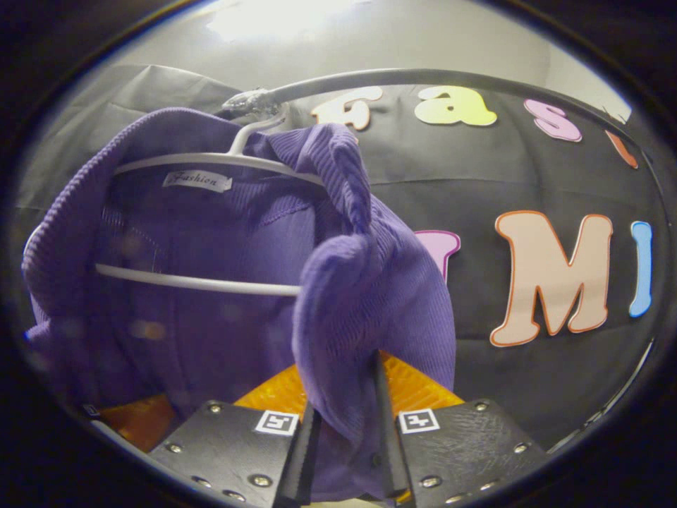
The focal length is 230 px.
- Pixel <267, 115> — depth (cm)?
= 14.6
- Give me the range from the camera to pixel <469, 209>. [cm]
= 39.2
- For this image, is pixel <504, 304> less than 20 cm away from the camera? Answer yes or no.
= no
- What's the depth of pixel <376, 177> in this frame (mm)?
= 499
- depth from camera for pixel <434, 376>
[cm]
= 12.7
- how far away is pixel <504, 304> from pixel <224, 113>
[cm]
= 52.7
